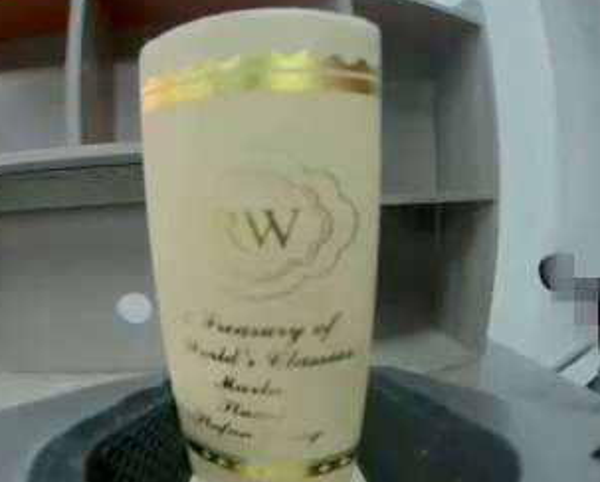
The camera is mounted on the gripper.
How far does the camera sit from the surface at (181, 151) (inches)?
around 1.9in
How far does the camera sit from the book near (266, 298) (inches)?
around 2.0in
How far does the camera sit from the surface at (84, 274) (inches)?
around 14.3in
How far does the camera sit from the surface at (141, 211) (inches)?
around 14.8in
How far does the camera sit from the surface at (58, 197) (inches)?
around 12.9in
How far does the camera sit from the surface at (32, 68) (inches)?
around 10.8in
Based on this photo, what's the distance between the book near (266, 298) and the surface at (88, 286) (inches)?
around 17.3in
